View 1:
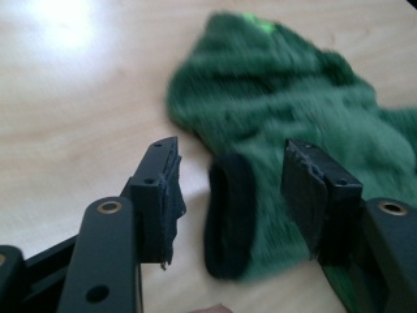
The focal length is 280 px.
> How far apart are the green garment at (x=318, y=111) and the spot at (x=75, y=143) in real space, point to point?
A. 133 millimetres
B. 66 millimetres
A.
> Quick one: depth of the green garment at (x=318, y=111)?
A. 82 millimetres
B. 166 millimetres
B.
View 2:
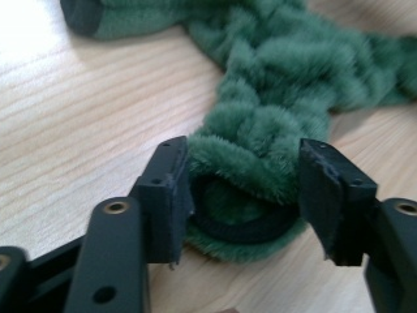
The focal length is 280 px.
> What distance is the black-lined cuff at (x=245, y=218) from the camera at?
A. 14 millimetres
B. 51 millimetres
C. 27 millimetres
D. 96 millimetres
D.
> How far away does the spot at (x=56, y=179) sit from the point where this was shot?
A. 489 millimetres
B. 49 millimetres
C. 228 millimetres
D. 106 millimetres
D.
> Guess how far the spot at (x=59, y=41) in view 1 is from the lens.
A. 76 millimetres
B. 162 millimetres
B.
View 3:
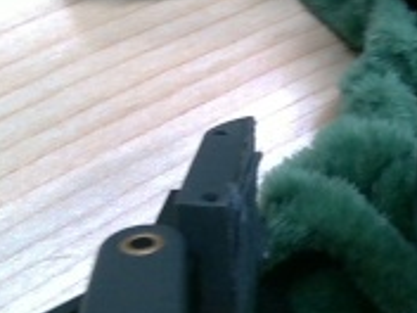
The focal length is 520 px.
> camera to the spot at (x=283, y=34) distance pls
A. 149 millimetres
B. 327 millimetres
A.
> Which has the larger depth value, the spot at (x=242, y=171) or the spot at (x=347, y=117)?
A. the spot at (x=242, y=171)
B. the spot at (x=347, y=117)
B.
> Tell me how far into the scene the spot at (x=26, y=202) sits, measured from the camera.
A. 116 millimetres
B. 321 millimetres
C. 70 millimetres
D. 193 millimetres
A.
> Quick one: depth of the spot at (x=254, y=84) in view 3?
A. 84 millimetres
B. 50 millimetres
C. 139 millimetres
C.
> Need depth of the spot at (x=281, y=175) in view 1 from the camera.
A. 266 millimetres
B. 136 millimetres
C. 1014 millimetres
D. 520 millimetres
B.
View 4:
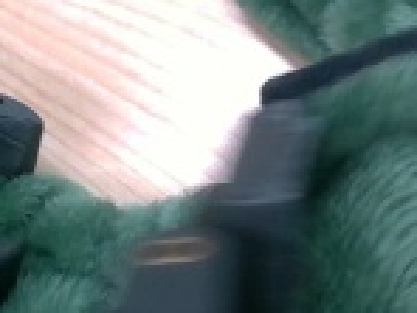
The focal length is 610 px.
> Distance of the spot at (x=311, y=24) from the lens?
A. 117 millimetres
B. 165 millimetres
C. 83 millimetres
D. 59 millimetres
B.
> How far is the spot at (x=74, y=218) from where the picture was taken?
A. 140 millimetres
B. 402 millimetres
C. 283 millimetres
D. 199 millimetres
A.
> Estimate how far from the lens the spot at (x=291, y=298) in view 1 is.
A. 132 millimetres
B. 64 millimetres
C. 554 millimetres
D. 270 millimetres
A.
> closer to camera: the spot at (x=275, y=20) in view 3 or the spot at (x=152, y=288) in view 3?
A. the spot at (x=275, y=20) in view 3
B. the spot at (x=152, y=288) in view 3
B.
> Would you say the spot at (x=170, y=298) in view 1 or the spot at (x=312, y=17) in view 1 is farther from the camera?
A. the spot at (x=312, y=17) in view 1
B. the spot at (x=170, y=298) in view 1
A.
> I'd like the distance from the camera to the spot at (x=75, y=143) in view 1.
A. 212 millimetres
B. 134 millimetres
B.
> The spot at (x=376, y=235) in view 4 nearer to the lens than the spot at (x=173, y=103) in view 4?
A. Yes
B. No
A.
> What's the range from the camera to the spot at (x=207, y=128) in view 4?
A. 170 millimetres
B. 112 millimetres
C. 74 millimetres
A.
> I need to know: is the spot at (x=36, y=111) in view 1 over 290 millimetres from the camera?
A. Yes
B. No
B.
